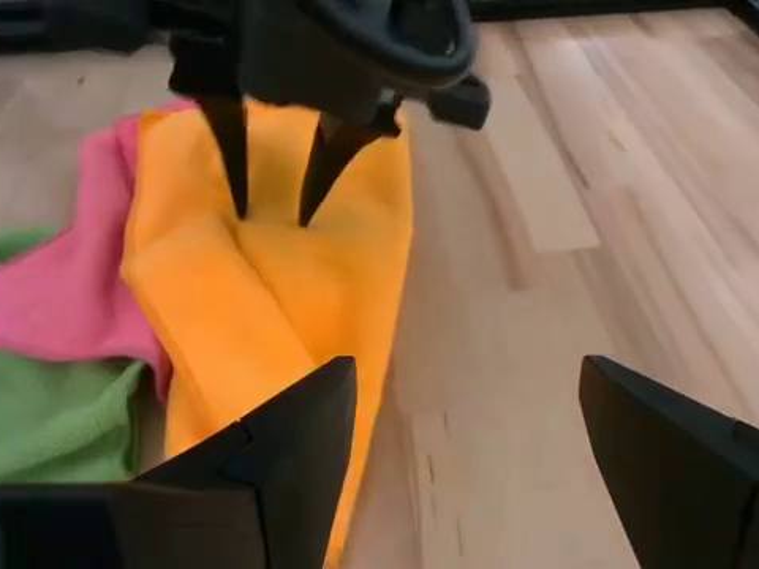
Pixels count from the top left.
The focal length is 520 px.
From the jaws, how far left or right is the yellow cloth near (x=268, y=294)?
8.6 centimetres to the left.
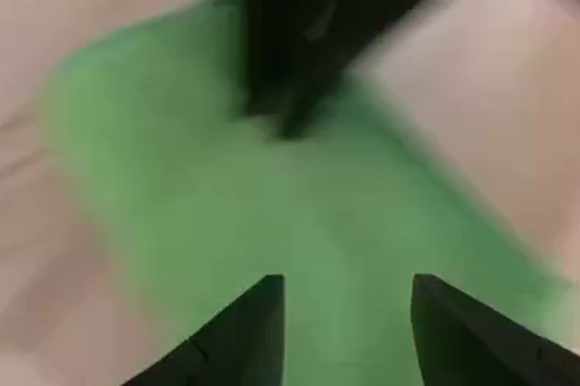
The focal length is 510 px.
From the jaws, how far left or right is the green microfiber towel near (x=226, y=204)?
3.9 centimetres to the left.
